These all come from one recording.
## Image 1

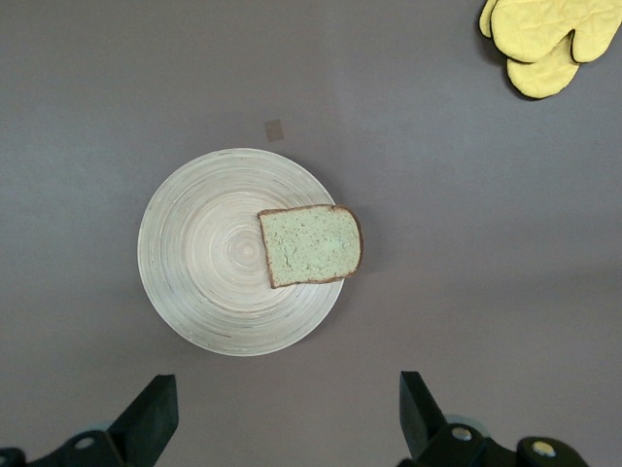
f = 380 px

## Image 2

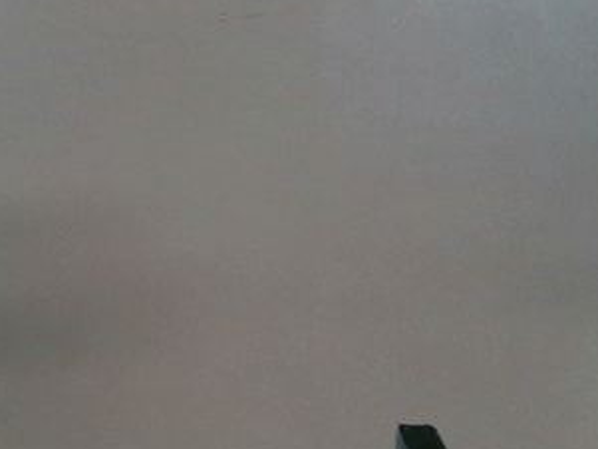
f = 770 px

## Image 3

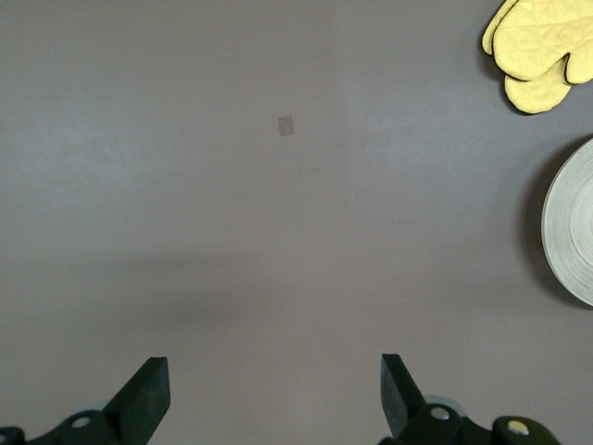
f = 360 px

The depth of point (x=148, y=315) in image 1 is 23.5 inches.
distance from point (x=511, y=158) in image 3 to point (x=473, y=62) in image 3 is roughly 6.5 inches
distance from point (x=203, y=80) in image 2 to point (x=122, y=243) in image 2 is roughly 5.6 inches
